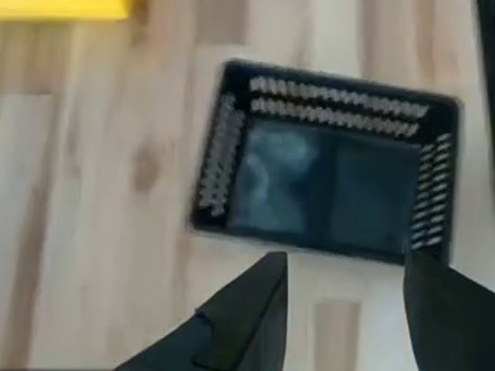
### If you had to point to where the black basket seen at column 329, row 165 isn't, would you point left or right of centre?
left

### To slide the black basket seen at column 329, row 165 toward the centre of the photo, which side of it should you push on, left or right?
right

